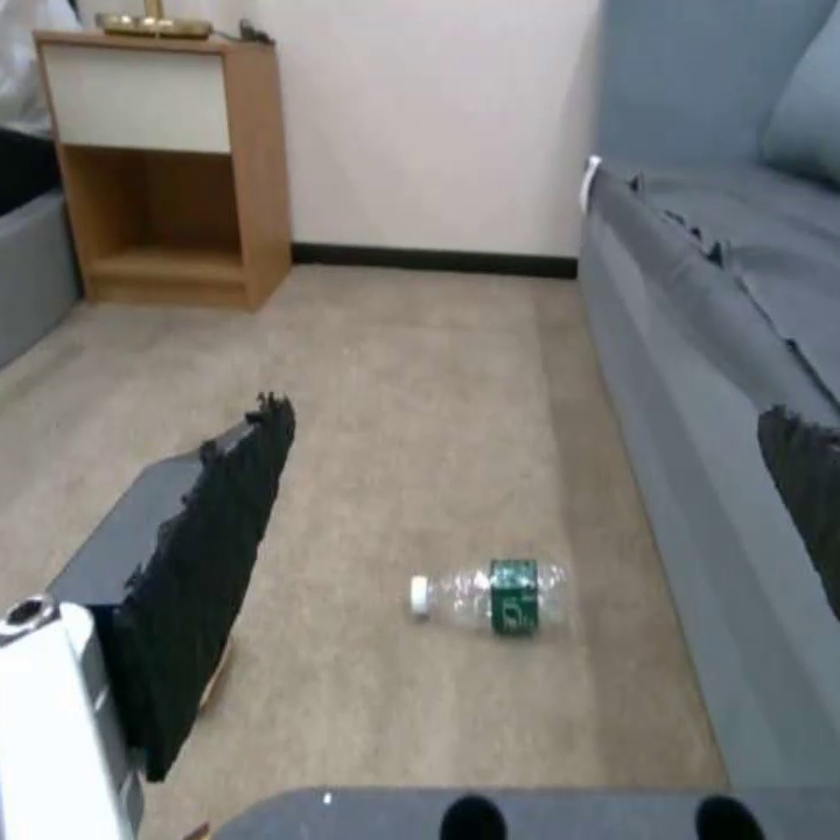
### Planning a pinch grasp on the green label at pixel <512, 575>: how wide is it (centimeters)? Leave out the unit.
5.1

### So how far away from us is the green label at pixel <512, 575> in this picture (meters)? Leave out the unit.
0.647

